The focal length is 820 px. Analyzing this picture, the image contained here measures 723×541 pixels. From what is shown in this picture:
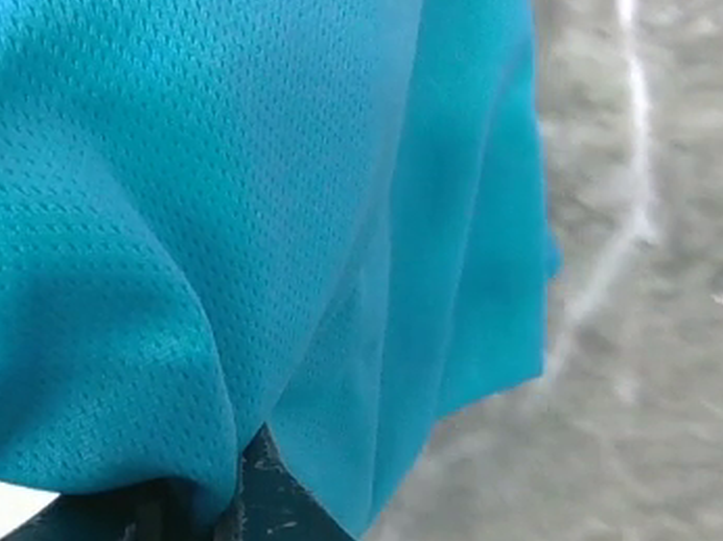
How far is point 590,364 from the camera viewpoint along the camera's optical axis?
0.294 metres

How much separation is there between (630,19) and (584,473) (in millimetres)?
154

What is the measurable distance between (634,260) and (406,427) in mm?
115

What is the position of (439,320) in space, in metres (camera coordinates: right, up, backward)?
(0.020, -0.013, -0.221)

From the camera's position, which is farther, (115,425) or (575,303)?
(575,303)

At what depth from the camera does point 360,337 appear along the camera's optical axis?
0.169 meters

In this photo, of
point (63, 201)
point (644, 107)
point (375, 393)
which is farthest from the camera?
point (644, 107)

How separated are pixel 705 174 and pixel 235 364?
23.2cm

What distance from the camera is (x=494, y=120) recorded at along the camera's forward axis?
23.2cm

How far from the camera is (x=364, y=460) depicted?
18.6 cm

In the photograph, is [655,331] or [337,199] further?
[655,331]

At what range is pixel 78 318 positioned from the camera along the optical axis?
8.8cm

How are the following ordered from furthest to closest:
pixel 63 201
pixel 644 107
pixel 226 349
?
1. pixel 644 107
2. pixel 226 349
3. pixel 63 201

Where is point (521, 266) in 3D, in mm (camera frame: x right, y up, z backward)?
(47, 1, -256)

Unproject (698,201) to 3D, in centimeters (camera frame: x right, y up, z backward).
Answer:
(11.2, 2.3, -29.4)

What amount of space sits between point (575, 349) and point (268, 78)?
0.212 meters

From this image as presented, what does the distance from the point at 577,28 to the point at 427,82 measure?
4.10 inches

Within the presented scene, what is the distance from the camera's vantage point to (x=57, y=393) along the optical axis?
89 millimetres

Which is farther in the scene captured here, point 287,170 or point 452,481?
point 452,481

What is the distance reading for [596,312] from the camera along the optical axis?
0.959ft

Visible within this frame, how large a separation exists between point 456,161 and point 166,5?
0.415ft

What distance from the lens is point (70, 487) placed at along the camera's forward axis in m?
0.091

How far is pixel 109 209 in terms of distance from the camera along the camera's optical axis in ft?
0.289
